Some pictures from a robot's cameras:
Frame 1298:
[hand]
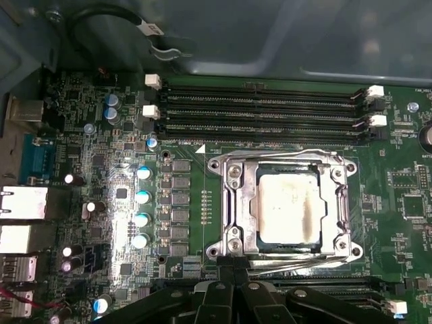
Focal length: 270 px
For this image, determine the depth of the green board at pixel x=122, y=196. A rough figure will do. That's 7 in.
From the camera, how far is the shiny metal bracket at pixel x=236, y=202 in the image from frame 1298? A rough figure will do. Depth: 7 in.
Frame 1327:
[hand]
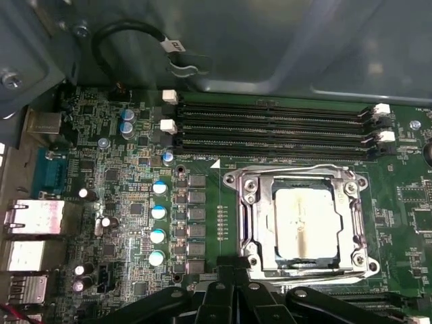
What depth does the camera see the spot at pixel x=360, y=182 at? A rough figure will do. About 8 in from the camera.
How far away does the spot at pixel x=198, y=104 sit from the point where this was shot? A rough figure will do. I'd estimate 7 in.
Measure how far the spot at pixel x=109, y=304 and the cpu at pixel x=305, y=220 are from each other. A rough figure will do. Approximately 5 in.
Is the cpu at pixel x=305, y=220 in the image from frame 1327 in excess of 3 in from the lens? Yes.
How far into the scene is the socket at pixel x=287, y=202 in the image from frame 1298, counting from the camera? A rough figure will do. Approximately 7 in.
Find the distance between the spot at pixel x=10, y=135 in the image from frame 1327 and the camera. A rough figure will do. Approximately 5 in.
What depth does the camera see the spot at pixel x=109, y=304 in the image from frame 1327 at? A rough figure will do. Somewhere near 6 in.
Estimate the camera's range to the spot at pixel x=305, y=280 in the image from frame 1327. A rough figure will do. 7 in from the camera.
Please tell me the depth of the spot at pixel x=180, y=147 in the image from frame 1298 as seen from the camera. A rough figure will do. Looks like 7 in.
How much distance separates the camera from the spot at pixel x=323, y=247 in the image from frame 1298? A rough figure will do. About 7 in.
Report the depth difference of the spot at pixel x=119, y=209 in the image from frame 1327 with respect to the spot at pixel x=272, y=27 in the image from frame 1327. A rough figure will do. 1 in behind.
